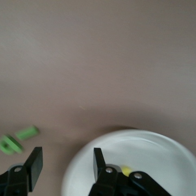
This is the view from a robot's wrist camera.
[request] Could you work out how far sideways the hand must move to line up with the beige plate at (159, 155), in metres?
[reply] 0.129 metres to the right, more or less.
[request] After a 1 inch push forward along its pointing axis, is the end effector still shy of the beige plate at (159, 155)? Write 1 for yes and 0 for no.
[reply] 1
